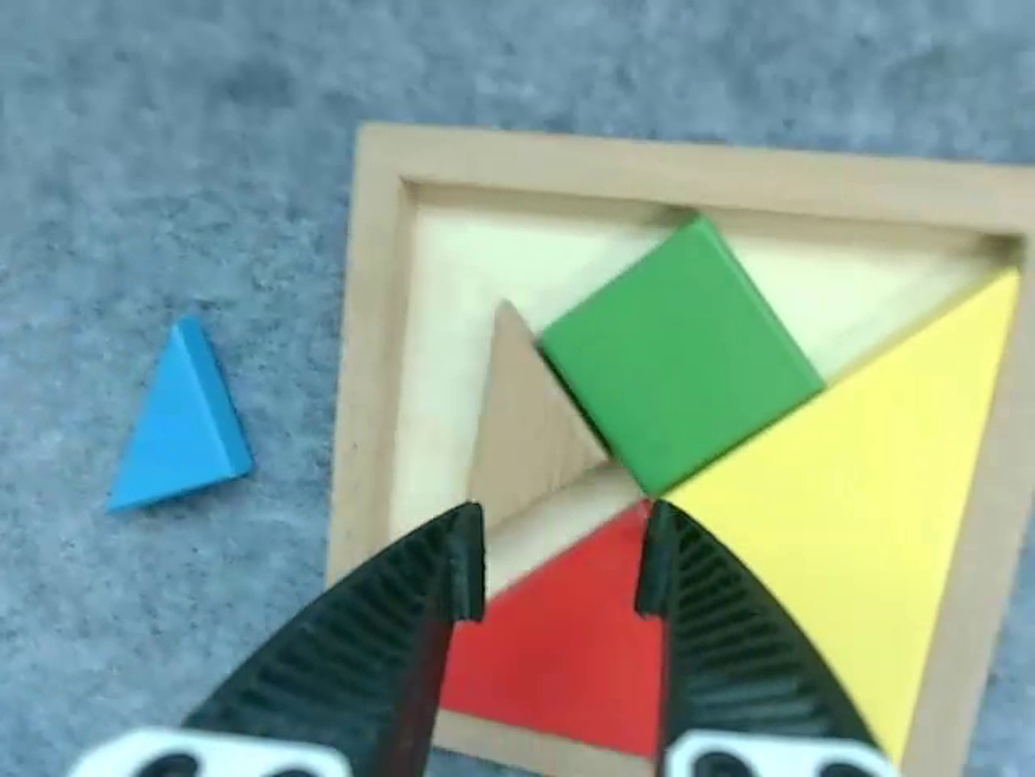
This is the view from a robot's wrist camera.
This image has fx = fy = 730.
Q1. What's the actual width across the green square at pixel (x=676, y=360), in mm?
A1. 35 mm

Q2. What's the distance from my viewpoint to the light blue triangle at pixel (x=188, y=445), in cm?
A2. 15 cm

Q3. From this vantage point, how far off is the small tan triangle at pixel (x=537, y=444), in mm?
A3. 130 mm

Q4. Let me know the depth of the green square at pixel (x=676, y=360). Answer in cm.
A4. 12 cm

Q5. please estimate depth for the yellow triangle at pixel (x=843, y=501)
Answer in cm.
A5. 12 cm

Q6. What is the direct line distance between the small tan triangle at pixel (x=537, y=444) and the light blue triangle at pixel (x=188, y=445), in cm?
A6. 7 cm

